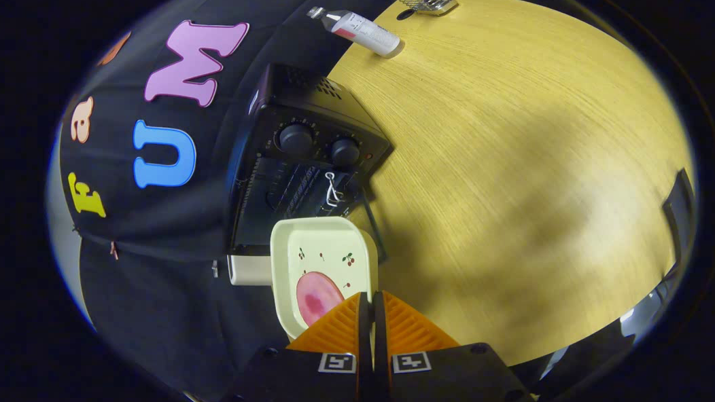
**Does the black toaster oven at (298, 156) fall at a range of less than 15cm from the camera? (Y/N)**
N.

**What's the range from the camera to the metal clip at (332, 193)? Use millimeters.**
About 294mm.

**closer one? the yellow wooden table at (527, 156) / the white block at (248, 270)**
The yellow wooden table.

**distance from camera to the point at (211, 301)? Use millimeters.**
About 694mm.

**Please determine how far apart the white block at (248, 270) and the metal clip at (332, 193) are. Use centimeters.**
About 52.0cm.

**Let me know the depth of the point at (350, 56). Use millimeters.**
About 492mm.

